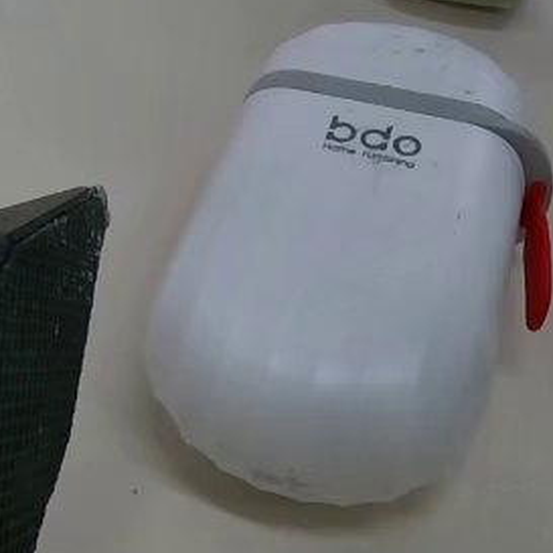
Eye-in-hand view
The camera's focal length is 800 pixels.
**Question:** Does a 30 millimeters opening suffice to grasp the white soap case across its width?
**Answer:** no

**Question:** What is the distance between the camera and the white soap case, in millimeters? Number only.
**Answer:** 126

